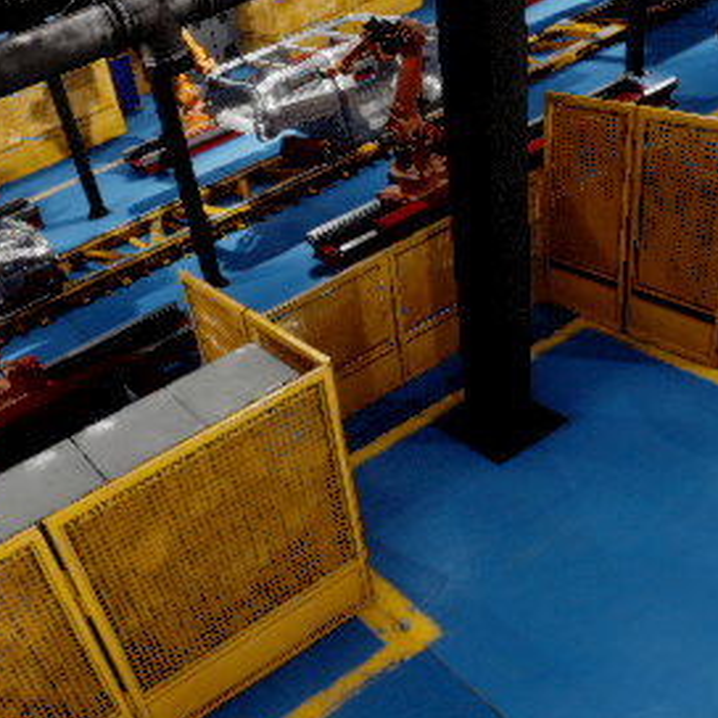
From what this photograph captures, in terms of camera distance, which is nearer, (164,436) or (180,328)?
(164,436)

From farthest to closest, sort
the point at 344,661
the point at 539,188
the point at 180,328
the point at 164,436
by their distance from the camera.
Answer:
the point at 180,328 > the point at 539,188 > the point at 344,661 > the point at 164,436

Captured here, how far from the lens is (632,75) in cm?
1384

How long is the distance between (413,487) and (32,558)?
152 inches

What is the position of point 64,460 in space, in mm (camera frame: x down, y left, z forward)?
(630, 1813, 4904)

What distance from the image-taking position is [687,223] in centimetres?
797

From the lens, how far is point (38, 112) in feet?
52.8

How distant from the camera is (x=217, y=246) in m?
12.2

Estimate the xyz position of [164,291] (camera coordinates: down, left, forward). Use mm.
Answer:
(-880, 2690, 11294)

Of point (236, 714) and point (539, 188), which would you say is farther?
point (539, 188)

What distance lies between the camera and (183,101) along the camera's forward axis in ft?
48.1

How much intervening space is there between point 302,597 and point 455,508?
5.99 feet

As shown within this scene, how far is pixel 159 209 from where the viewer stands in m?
13.1

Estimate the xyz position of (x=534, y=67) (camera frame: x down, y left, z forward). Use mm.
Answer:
(-4782, -2749, 15333)

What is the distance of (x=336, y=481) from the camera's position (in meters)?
6.07

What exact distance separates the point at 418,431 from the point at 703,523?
249 centimetres

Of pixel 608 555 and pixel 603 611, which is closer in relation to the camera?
pixel 603 611

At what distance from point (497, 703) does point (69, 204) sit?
11841mm

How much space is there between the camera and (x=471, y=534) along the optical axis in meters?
7.01

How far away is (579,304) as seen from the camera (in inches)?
370

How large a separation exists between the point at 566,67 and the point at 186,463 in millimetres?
13005

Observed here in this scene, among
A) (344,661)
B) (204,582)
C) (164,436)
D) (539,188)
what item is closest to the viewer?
(164,436)

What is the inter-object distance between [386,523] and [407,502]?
11.9 inches
